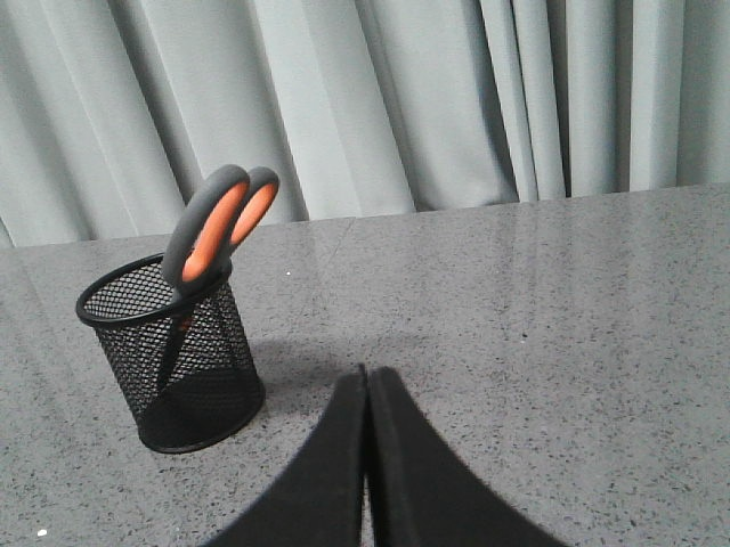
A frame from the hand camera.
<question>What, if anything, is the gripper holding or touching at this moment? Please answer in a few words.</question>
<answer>Nothing that can be seen.</answer>
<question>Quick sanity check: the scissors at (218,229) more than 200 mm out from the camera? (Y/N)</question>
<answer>Y.</answer>
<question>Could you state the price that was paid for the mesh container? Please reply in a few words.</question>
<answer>The photo cannot show that.</answer>
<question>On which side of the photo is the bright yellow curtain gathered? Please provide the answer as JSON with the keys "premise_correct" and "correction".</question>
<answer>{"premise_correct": false, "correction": "The curtain is pale grey or white, not bright yellow, and it hangs across the whole background."}</answer>
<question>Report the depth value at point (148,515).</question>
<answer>297 mm.</answer>
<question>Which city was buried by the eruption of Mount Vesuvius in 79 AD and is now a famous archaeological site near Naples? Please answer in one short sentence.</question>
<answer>The city was Pompeii.</answer>
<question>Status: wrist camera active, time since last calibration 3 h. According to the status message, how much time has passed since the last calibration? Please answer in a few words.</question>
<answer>3 hours.</answer>
